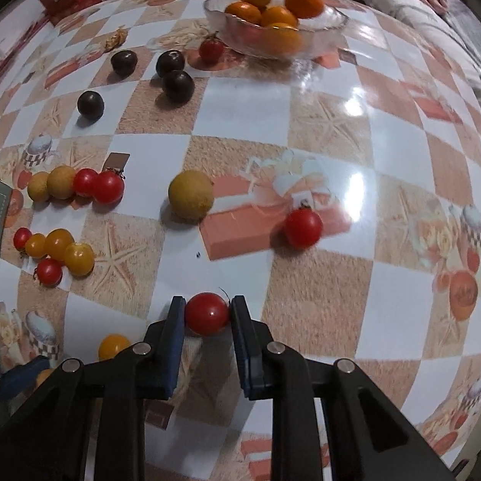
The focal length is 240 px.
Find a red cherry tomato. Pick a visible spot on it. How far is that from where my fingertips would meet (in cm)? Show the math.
Where the fingertips would meet: at (209, 309), depth ≈ 12.9 cm
Red cherry tomato: at (206, 313), depth ≈ 10.8 cm
Forward = object depth - fingertip depth = 10.8 - 12.9 = -2.1 cm
Right of the fingertips ≈ -0.1 cm
Down from the fingertips ≈ -0.4 cm
Straight-line distance = sqrt(forward^2 + right^2 + down^2) = sqrt((-2.1)^2 + (-0.1)^2 + (-0.4)^2) = 2.1 cm
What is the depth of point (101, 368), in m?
0.07
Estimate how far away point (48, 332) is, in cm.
14.8
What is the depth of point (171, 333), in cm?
8.6
